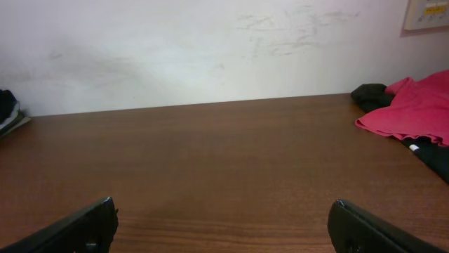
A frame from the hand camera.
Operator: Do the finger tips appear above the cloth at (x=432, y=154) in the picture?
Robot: No.
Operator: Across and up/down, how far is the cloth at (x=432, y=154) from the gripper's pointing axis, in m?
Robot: 0.315 metres to the right and 0.109 metres down.
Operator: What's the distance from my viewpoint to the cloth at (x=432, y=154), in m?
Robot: 0.339 metres.
